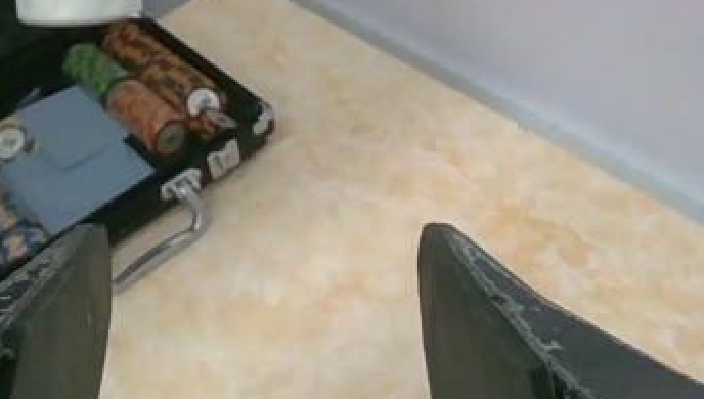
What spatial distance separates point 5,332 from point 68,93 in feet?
2.28

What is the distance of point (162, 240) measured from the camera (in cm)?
67.3

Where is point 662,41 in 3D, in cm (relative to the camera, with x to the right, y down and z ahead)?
(22.1, -11.4, 64.2)

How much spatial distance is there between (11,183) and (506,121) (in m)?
0.41

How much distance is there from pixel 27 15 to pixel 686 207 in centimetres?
63.0

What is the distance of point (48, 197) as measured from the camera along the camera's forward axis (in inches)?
26.44

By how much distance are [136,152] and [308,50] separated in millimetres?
208

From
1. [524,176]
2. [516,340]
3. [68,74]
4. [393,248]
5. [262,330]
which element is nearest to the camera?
[516,340]

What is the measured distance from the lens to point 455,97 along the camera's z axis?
30.51 inches

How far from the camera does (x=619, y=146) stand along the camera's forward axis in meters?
0.72

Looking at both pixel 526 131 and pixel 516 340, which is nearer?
pixel 516 340

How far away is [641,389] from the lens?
0.09m

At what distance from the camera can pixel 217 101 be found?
0.73m

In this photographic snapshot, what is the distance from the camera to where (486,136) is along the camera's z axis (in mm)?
740

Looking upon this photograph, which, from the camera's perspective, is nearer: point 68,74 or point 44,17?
point 44,17

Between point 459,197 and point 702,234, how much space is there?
0.18m

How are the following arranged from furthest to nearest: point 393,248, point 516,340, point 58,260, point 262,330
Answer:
1. point 393,248
2. point 262,330
3. point 58,260
4. point 516,340

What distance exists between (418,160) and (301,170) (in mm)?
95

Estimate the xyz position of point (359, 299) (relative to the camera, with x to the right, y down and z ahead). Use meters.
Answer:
(0.004, 0.069, 0.636)

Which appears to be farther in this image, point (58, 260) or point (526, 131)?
point (526, 131)

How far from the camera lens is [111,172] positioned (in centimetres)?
69.0

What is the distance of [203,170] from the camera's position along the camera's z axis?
0.69 metres

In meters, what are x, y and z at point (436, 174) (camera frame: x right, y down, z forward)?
(0.066, -0.021, 0.714)
